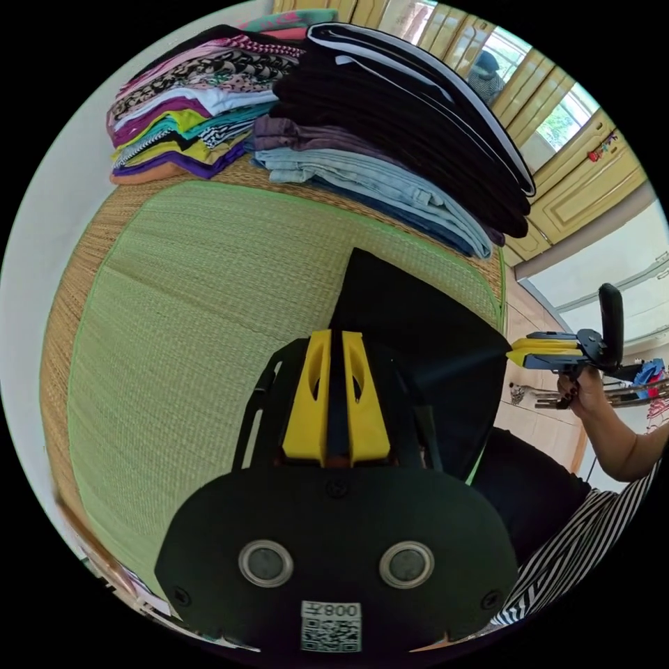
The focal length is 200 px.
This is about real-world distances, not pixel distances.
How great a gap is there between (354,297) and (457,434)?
0.257m

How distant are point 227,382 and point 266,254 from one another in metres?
0.195

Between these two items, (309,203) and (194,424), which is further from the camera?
(309,203)

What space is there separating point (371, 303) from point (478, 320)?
0.648ft

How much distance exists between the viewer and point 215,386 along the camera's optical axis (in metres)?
0.231

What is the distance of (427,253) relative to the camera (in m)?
0.311

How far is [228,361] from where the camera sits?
9.40 inches

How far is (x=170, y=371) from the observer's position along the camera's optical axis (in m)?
0.222

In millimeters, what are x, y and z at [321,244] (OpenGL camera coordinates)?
(-26, 150, -285)

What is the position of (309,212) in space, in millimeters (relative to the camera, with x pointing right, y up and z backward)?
(-49, 220, -293)

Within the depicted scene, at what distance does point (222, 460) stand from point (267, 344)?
0.585 feet

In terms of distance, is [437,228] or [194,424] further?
[437,228]

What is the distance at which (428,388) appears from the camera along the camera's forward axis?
25.3cm

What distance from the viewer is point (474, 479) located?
0.794ft

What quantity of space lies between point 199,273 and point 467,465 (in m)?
0.523

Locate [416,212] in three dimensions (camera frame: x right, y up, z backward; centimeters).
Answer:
(13.7, 22.5, -28.6)

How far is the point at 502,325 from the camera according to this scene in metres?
0.303

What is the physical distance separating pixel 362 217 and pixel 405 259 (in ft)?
0.354

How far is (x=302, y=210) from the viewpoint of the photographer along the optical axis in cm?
29.2

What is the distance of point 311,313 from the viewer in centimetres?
26.5
